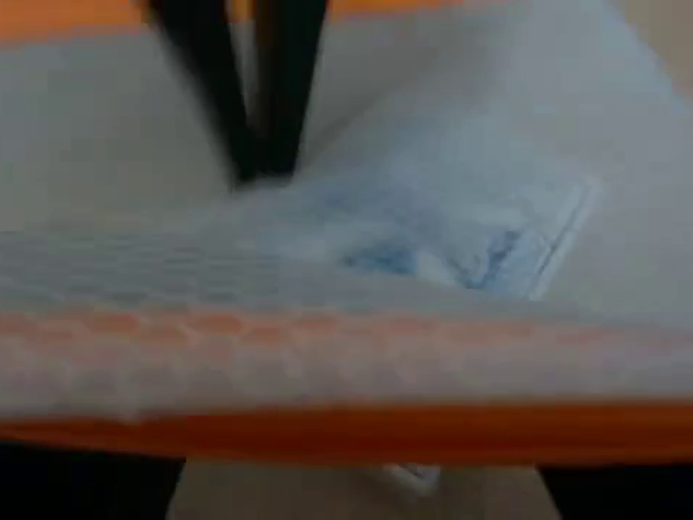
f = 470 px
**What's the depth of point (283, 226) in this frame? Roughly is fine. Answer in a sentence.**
Relative to the camera, point (283, 226) sits at a depth of 13 centimetres.

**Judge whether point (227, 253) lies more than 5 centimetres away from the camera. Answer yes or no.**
yes

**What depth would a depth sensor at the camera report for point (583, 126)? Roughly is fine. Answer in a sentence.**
The distance between the camera and point (583, 126) comes out to 17 centimetres.

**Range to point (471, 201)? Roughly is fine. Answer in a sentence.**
The distance between the camera and point (471, 201) comes out to 14 centimetres.

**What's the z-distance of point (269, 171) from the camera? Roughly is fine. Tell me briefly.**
Measured from the camera, point (269, 171) is 11 centimetres away.

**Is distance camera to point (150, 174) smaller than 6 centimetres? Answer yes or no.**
no

